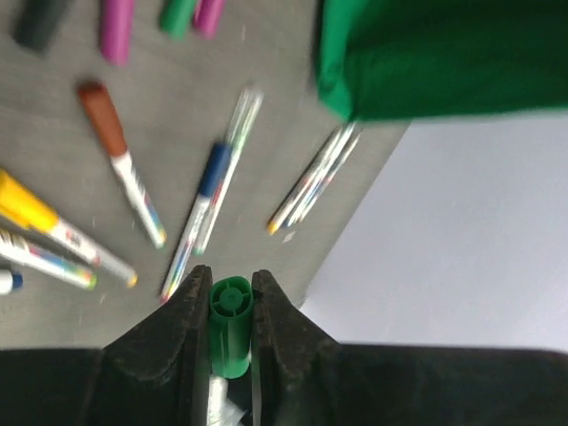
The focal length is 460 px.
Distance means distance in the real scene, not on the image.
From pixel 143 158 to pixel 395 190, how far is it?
63.4cm

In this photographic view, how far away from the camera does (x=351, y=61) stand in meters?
0.376

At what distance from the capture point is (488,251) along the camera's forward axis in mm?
770

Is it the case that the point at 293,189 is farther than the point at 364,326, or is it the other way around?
the point at 364,326

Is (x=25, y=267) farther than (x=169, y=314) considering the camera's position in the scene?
Yes

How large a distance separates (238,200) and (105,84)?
0.651 feet

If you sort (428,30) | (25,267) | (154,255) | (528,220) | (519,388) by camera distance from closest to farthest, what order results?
(519,388), (25,267), (154,255), (428,30), (528,220)

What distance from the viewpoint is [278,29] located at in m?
0.290

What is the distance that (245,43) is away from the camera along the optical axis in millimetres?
268

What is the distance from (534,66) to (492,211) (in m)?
0.500

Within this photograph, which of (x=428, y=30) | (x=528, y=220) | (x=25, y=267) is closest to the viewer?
(x=25, y=267)

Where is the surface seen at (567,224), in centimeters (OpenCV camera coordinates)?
(42.4, 1.7, 72.9)

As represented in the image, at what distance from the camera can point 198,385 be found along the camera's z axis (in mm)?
93

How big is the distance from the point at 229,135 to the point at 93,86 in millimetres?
130

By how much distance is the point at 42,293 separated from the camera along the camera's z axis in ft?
0.765

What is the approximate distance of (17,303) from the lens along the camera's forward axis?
22.0 cm

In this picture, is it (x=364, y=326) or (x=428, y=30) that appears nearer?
(x=428, y=30)

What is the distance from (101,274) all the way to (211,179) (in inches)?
3.73

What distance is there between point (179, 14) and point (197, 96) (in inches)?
2.45

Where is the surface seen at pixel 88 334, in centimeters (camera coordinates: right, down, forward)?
(-13.4, 8.3, 29.6)

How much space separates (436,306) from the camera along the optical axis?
2.633 ft

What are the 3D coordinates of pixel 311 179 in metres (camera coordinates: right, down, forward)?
(0.027, -0.035, 0.482)

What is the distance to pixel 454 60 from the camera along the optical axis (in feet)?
1.093
